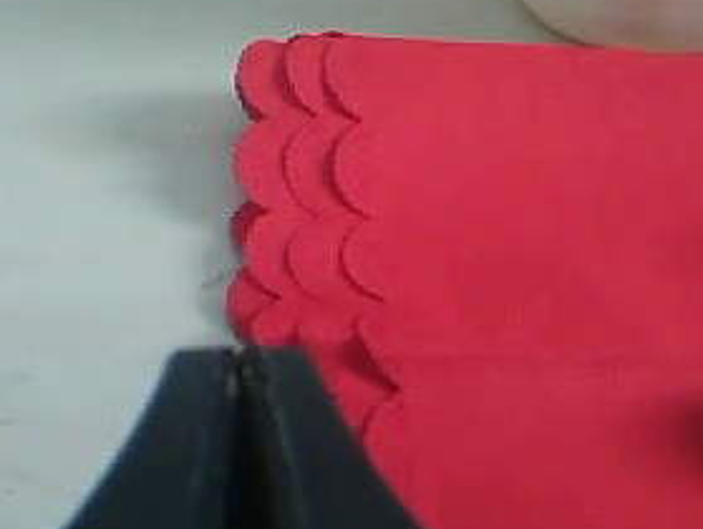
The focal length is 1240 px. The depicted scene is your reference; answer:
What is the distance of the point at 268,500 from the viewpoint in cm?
9.2

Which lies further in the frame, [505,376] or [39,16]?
[39,16]

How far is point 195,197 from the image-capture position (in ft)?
1.351

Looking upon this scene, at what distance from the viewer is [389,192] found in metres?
0.400

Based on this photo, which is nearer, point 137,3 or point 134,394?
point 134,394

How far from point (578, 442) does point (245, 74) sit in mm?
166

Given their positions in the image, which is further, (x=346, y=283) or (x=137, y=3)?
(x=137, y=3)

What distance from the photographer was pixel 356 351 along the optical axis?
355 millimetres

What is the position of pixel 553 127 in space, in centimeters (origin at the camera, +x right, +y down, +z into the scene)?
(6.8, -4.7, 42.8)

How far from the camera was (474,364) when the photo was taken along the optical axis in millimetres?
355

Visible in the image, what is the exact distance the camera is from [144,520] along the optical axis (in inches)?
3.39

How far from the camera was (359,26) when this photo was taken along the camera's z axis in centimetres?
49.5

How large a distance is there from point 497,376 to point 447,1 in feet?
0.696

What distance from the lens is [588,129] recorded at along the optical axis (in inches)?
16.91

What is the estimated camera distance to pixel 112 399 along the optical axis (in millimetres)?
347

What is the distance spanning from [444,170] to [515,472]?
115 mm

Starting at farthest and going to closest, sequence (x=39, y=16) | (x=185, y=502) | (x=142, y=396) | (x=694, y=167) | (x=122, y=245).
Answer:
(x=39, y=16)
(x=694, y=167)
(x=122, y=245)
(x=142, y=396)
(x=185, y=502)

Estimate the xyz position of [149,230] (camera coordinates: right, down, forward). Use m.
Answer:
(-0.065, -0.011, 0.398)

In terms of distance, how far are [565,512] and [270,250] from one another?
0.117 meters

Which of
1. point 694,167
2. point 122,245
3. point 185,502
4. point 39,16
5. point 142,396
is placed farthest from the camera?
point 39,16

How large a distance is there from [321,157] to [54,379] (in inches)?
4.47

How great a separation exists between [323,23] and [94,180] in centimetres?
13.1

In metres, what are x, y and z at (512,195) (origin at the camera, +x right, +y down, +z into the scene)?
(0.052, -0.023, 0.405)
